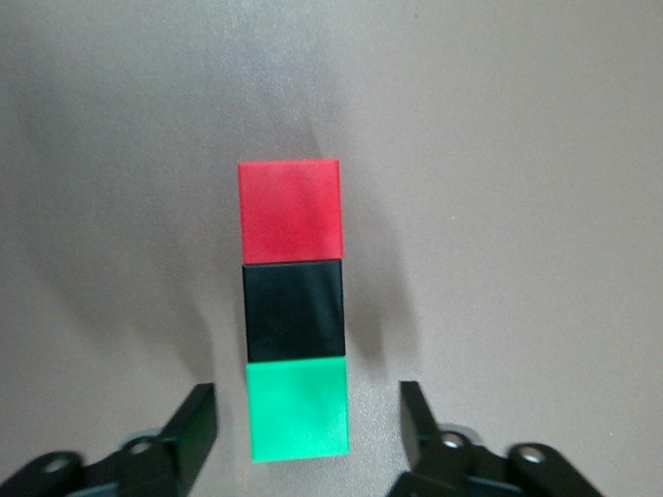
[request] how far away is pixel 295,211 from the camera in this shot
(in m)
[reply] 0.134 meters
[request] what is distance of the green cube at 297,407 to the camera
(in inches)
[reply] 5.4 inches
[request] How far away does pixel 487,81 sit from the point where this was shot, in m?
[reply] 0.181 meters
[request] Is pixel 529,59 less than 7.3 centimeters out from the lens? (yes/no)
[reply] no
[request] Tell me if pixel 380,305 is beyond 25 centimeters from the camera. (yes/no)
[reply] no
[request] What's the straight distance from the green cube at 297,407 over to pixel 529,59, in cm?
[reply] 18.0 centimeters
